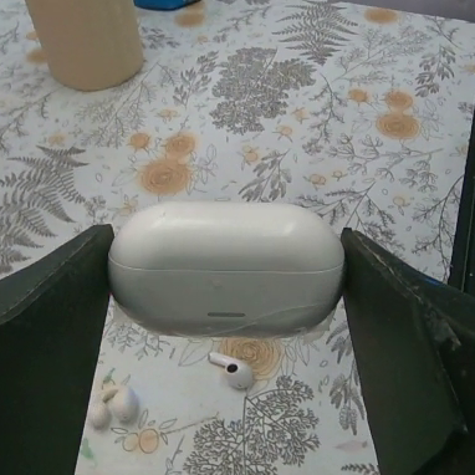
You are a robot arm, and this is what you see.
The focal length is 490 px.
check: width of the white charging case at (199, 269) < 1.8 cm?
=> no
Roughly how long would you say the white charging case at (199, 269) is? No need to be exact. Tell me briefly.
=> I'd guess 6 cm.
